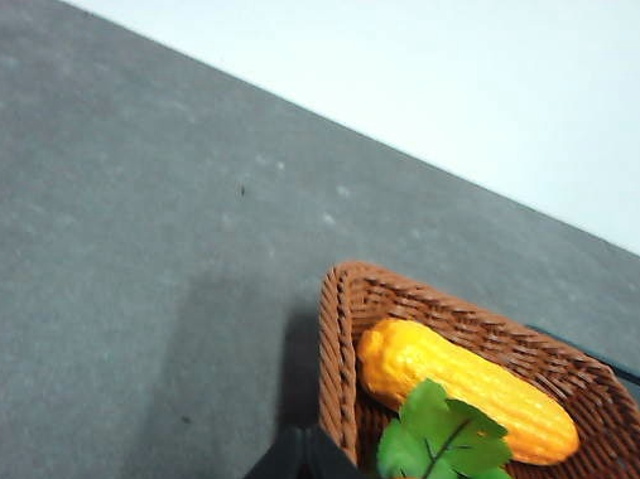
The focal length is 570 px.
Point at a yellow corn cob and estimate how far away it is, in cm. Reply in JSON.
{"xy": [400, 353], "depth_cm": 28.5}
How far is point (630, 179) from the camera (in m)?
0.779
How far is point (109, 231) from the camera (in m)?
0.356
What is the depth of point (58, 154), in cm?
39.8
